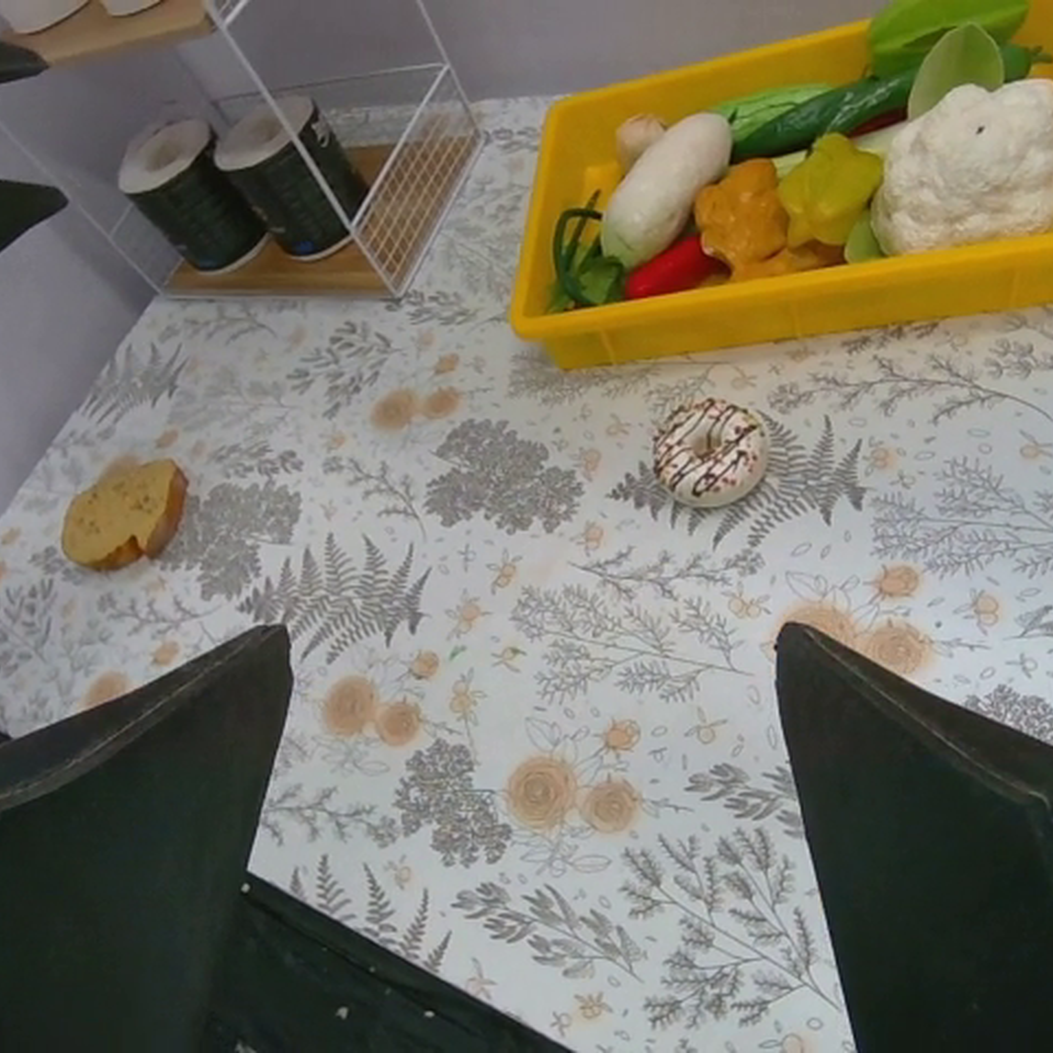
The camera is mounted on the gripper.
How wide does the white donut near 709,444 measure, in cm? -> roughly 6.7 cm
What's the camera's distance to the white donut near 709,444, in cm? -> I'd say 52.4 cm.
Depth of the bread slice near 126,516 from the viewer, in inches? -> Close to 27.1 in.
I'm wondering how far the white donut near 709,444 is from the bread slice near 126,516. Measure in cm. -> roughly 46.6 cm
